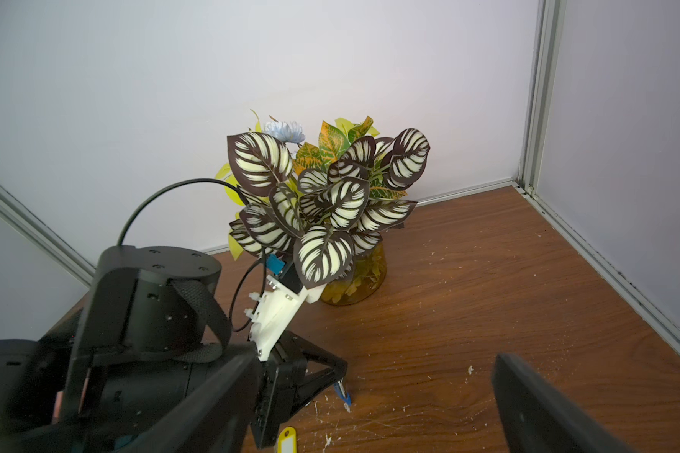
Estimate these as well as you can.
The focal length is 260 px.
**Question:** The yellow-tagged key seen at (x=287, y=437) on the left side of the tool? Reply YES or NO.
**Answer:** YES

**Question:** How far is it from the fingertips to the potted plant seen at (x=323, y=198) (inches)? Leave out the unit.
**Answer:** 7.1

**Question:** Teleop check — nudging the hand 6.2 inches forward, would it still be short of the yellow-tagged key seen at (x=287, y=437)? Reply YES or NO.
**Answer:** NO

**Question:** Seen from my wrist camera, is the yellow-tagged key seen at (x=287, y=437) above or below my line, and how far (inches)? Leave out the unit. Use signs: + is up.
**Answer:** -10.6

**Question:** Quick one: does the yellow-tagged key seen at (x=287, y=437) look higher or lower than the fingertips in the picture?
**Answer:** lower

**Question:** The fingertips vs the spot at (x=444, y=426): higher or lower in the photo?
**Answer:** higher

